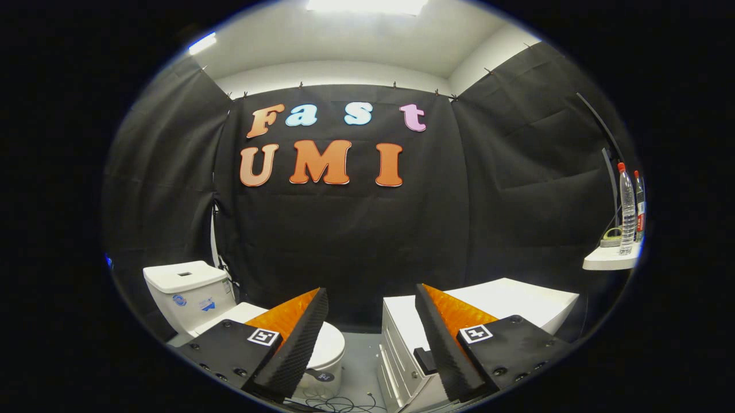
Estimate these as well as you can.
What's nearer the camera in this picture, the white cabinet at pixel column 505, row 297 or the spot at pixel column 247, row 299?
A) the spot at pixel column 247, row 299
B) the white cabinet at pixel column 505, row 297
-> B) the white cabinet at pixel column 505, row 297
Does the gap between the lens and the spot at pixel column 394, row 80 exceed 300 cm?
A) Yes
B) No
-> B) No
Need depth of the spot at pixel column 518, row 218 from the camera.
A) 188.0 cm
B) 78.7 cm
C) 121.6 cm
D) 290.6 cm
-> B) 78.7 cm
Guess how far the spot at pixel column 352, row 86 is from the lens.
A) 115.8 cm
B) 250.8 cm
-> A) 115.8 cm
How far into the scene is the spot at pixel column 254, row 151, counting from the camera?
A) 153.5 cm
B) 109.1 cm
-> B) 109.1 cm
